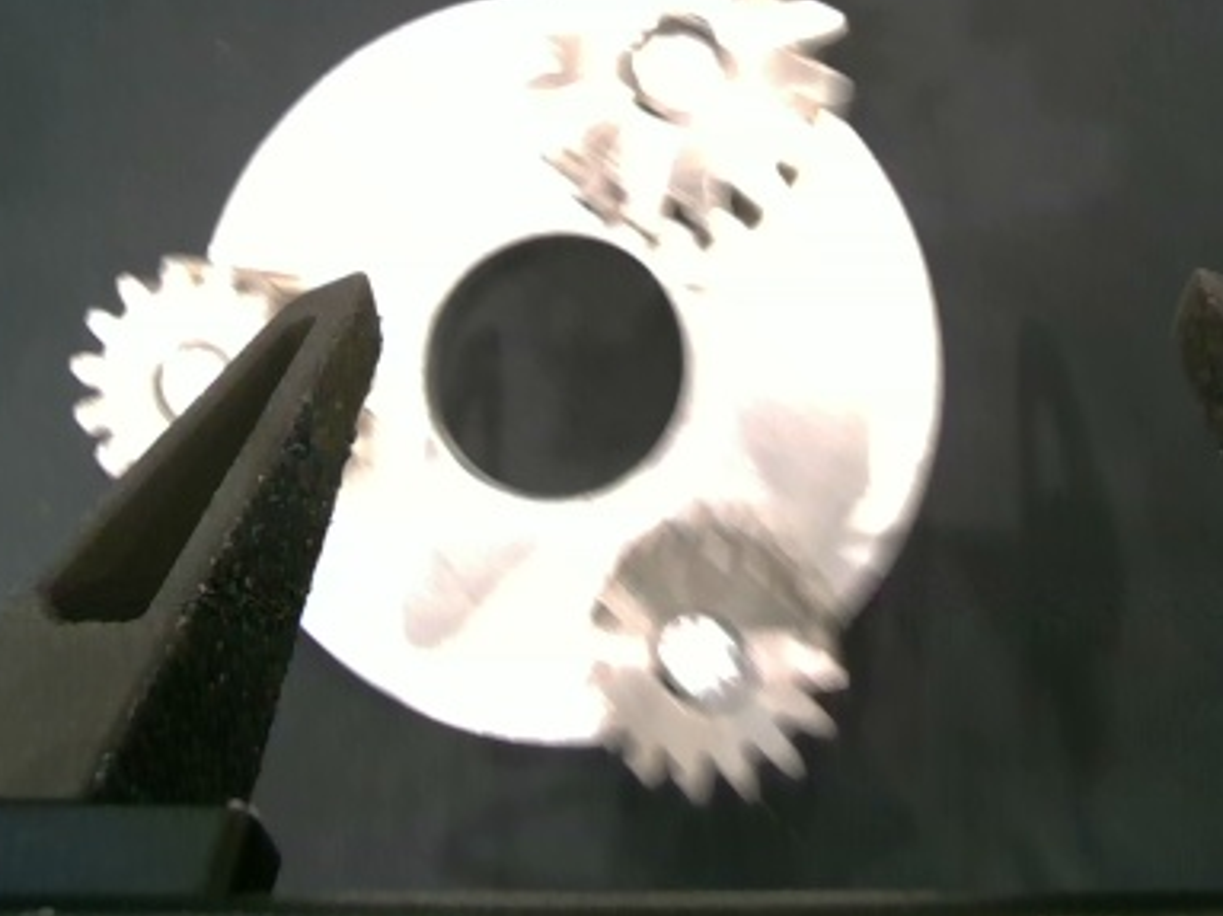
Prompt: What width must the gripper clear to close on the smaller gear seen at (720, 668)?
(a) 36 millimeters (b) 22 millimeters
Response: a

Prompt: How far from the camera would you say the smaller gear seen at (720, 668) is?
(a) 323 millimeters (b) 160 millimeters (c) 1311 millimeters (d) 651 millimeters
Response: b

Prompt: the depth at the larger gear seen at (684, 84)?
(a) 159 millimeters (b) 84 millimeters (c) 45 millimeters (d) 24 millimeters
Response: a

